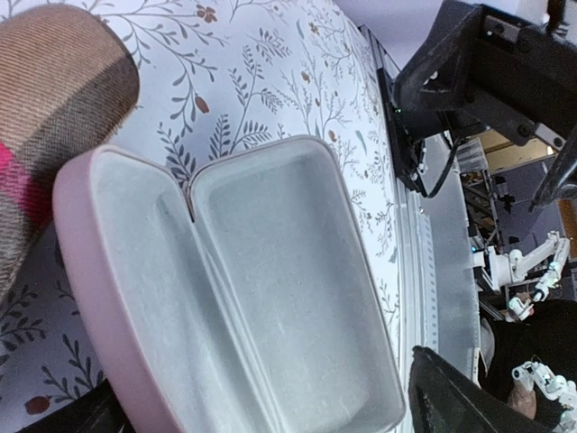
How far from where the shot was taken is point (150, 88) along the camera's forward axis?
0.13 metres

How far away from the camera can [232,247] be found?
0.14m

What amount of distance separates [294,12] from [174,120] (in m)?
0.22

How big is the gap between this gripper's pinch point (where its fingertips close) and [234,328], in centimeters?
4.2

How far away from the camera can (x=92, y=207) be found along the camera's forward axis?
0.181 feet

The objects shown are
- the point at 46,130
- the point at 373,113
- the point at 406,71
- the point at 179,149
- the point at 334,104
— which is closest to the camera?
the point at 46,130

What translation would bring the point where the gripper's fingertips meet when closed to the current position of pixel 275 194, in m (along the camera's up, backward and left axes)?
(0.060, -0.043, 0.005)

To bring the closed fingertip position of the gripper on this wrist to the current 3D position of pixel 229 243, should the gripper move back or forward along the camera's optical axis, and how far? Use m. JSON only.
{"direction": "forward", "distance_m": 0.042}

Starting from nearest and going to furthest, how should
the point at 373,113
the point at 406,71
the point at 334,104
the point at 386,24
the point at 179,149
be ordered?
the point at 406,71
the point at 179,149
the point at 334,104
the point at 373,113
the point at 386,24

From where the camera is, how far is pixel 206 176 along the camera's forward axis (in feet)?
0.44

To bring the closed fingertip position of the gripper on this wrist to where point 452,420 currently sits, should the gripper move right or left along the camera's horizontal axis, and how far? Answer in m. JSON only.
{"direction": "right", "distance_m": 0.045}

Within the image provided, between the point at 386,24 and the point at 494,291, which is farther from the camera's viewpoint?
the point at 494,291

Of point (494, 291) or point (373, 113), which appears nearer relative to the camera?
point (373, 113)

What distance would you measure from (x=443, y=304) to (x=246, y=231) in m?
0.38

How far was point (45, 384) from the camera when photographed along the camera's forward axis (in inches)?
2.80

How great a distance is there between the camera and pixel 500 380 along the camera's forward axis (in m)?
0.70

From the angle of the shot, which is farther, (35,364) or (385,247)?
(385,247)

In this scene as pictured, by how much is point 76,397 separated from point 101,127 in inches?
3.65

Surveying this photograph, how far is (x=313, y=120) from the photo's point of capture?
0.783 feet

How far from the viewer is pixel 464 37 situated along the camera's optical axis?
119 millimetres

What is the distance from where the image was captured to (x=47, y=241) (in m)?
0.09

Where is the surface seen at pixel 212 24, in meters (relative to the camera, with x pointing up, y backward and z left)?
(0.126, -0.177, 0.049)

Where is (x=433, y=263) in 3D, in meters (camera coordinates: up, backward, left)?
(-0.071, -0.387, -0.203)

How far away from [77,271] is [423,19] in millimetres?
614

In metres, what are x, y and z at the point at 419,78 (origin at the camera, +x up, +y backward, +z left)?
(0.058, -0.117, -0.058)

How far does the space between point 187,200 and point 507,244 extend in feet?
11.90
